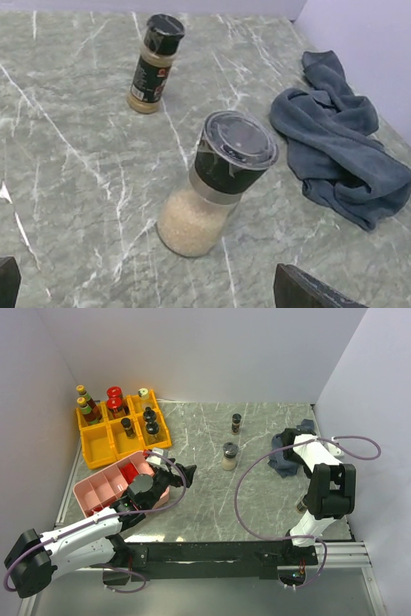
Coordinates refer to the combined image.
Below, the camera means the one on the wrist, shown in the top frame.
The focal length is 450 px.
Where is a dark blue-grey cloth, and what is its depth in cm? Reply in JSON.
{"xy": [341, 159], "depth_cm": 51.1}
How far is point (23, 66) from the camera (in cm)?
51.4
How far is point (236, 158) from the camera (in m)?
0.327
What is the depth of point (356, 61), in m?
0.764
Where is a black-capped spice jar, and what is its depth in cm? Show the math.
Location: (155, 60)
Edges: (138, 111), (169, 16)
Size in the image = sqrt((169 - 138)**2 + (111 - 16)**2) = 100 px
Actual size ~ 11.1 cm
Distance = focal length * actual size / size in the image = 450 * 11.1 / 100 = 50.0 cm
